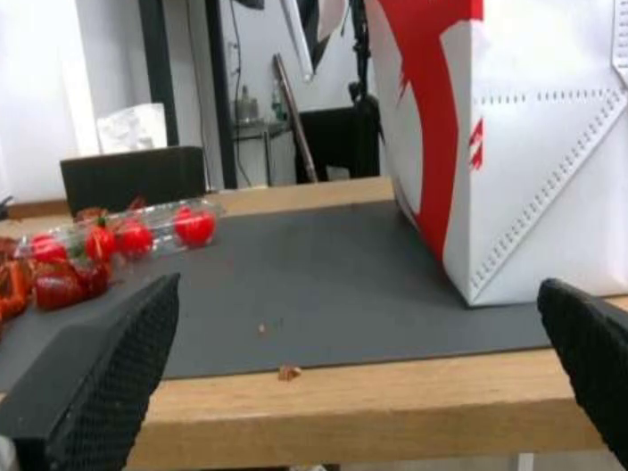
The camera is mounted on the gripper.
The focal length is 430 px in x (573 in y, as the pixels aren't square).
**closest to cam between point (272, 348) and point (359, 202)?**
Point (272, 348), by the look of it.

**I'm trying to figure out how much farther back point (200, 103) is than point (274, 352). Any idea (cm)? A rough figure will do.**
105 centimetres, approximately.

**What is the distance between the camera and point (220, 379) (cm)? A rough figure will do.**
The depth is 23 centimetres.

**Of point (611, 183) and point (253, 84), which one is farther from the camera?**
I'd go with point (253, 84).

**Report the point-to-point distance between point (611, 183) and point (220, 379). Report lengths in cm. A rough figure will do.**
Around 24 centimetres, point to point.

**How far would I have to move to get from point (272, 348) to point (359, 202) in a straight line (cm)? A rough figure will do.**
Roughly 40 centimetres in a straight line.

